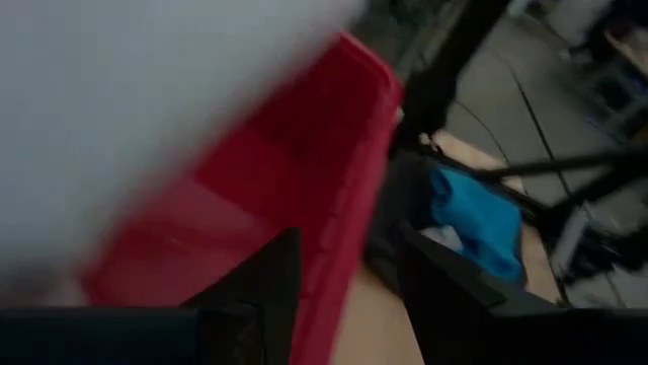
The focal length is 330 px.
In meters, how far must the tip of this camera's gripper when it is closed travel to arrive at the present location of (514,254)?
0.46

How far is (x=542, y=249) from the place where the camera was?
66.9 centimetres

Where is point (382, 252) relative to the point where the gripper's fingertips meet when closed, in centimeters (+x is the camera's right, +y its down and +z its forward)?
(6.6, 7.3, 33.9)

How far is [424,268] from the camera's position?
0.08 m

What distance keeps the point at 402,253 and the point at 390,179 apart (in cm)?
45.2

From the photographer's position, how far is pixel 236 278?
0.07 m

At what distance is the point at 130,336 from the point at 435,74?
0.55m

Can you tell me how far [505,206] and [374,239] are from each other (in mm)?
232

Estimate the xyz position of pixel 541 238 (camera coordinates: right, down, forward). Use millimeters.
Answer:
(458, 114, 694)

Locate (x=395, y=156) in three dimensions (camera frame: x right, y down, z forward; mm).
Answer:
(123, -52, 591)

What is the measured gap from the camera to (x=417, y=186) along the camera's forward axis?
54.6 centimetres

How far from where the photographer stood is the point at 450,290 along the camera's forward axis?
0.07m

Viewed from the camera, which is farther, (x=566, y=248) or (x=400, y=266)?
(x=566, y=248)

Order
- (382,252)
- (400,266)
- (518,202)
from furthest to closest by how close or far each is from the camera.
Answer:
(518,202) > (382,252) > (400,266)

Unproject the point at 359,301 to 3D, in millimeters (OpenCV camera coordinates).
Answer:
(43, 152, 428)

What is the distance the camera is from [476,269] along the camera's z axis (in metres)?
0.07

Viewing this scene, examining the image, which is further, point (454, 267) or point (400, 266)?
point (400, 266)

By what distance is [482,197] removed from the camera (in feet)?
1.60

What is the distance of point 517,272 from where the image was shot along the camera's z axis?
1.502 feet

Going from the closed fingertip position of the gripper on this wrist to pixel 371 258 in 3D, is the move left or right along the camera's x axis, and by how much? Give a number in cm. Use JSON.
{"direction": "right", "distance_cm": 5.1}

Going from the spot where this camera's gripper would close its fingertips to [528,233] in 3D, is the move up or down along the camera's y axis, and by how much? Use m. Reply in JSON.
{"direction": "down", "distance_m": 0.083}

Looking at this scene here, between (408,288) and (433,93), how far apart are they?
49.4cm

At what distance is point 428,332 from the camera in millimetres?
82

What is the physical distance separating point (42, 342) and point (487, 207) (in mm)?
521

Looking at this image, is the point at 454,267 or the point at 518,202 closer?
the point at 454,267

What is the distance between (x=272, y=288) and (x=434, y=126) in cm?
55.8

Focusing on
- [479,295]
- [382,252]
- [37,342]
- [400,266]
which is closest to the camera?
[37,342]
